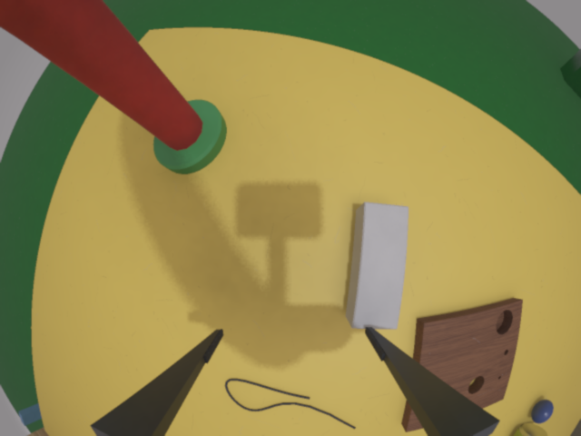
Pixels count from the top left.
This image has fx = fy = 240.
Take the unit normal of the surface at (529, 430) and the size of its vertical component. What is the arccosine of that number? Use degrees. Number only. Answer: 90
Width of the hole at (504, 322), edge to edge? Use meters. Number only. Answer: 0.029
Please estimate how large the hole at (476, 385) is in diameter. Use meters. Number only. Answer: 0.024
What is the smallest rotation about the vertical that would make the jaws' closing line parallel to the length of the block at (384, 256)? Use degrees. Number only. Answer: 83
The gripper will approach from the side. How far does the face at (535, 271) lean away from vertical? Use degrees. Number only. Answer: 90
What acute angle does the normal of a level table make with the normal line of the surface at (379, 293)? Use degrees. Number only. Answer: 0
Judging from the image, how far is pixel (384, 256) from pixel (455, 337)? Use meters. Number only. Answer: 0.127
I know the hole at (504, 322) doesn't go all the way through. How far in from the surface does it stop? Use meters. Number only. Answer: 0.017
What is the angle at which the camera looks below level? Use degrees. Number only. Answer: 80
